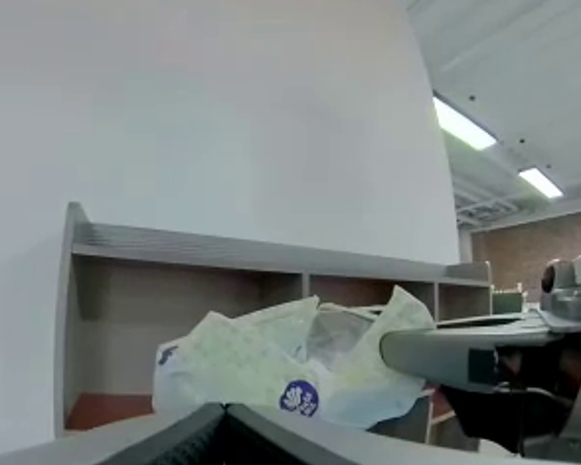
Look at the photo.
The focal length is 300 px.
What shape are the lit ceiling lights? Long rectangles
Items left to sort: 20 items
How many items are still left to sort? There are 20 items left to sort.
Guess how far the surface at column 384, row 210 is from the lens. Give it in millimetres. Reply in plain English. The surface at column 384, row 210 appears at a camera distance of 735 mm.
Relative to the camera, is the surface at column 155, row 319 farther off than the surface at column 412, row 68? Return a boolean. False
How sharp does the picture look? Slightly soft and grainy
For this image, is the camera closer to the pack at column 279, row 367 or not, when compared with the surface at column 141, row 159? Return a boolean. True
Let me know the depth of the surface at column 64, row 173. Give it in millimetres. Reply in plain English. From where the picture was taken, the surface at column 64, row 173 is about 383 mm away.
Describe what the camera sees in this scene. A crumpled pale plastic bag or pack with a dark blue logo sits in front of a grey shelf unit with open compartments. A plain white wall rises behind the shelf, and a ceiling with bright lights and a brown wall are visible to the right. Parts of grippers or robot hardware show along the bottom and right side.
